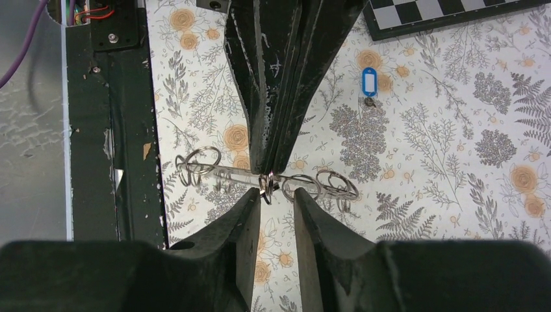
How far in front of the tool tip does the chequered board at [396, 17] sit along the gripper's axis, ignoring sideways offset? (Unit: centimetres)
36.5
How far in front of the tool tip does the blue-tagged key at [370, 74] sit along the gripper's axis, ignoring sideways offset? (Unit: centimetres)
29.6
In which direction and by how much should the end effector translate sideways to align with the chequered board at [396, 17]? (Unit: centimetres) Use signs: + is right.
+18.5
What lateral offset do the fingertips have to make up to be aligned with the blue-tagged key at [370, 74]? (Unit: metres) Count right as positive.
+0.142
